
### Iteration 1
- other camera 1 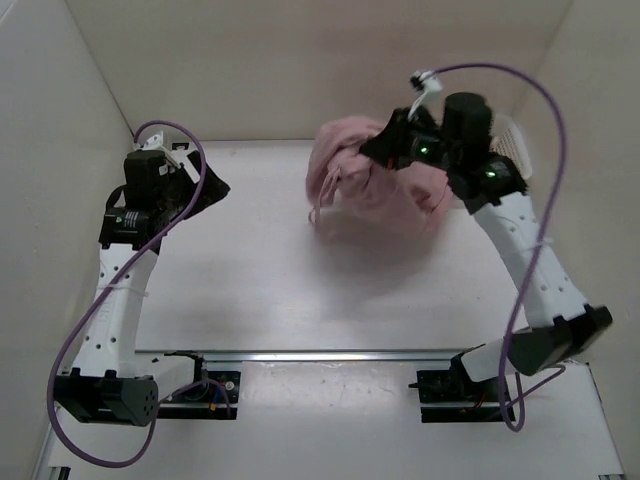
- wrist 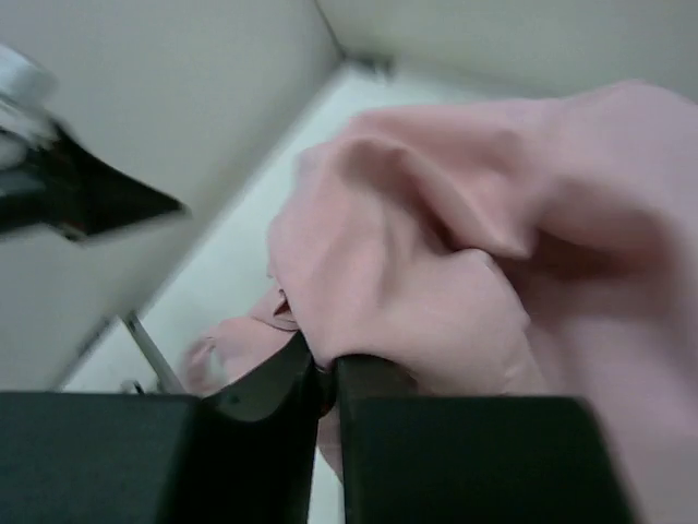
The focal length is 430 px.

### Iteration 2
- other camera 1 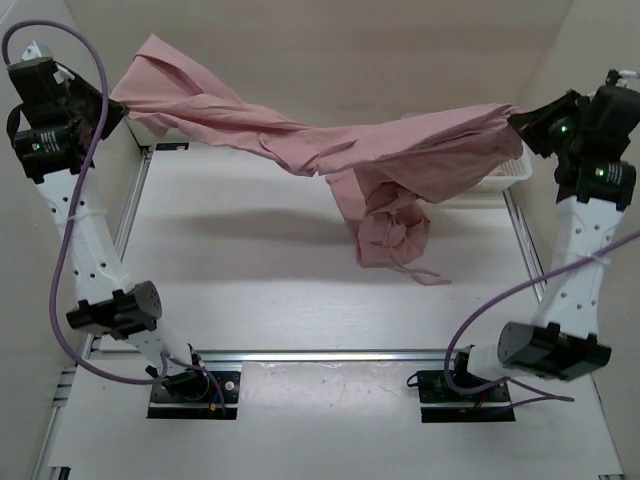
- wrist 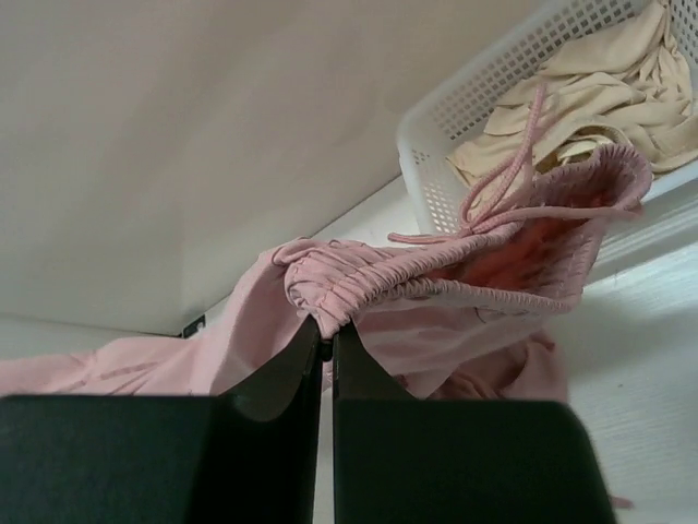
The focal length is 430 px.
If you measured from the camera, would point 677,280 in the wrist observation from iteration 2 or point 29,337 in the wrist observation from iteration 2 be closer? point 677,280 in the wrist observation from iteration 2
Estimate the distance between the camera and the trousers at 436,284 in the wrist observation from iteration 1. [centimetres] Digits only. 13.6
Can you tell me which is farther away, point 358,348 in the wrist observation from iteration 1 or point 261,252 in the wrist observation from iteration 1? point 261,252 in the wrist observation from iteration 1
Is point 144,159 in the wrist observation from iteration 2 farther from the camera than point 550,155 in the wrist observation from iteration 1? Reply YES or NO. YES
